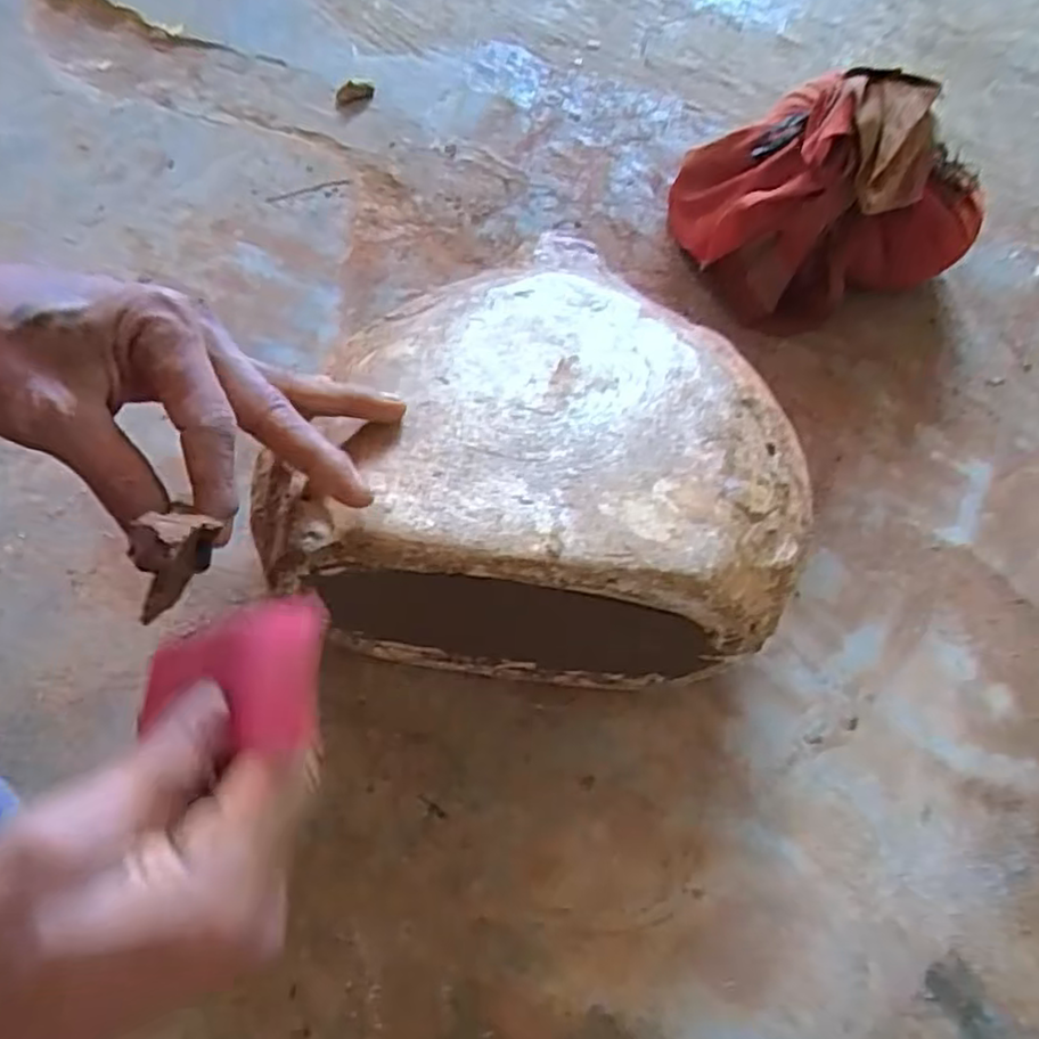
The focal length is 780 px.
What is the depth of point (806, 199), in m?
0.478
